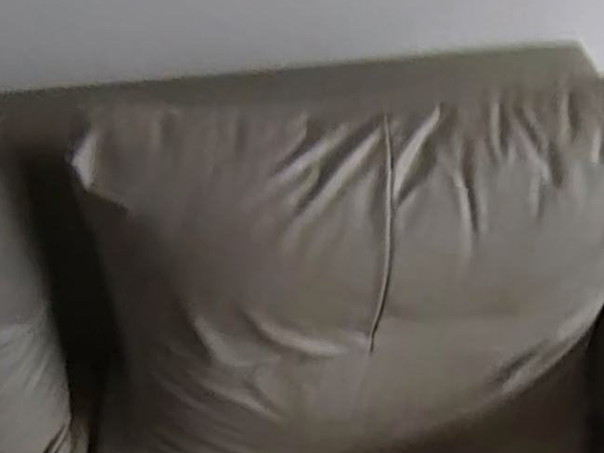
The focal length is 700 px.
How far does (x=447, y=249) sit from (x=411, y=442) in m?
0.282

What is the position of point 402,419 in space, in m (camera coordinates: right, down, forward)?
(0.124, 0.239, 0.879)

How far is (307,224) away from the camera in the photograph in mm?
697

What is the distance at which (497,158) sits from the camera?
28.32 inches

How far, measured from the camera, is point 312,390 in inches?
33.41

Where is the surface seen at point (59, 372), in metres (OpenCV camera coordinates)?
(-0.332, 0.200, 0.944)

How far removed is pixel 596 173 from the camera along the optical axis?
735 mm

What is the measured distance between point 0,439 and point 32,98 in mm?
444

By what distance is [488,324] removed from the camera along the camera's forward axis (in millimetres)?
856

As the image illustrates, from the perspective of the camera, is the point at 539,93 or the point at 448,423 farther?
the point at 448,423

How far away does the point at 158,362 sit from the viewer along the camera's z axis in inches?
35.61

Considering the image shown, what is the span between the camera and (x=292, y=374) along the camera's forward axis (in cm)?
82.7

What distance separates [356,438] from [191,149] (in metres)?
0.431

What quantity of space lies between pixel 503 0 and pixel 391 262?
52.2 cm

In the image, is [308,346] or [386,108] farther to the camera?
[308,346]

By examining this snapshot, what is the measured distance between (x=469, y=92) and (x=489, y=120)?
0.034 metres

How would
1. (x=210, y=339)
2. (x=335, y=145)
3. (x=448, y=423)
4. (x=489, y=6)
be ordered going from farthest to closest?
(x=489, y=6) → (x=448, y=423) → (x=210, y=339) → (x=335, y=145)

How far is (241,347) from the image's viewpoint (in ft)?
2.584

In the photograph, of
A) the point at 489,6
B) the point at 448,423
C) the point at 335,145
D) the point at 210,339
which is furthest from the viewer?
the point at 489,6

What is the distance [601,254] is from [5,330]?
0.703 metres

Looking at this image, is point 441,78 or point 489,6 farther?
point 489,6

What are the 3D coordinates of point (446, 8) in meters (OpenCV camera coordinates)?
(0.212, -0.320, 1.046)

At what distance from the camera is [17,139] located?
29.74 inches
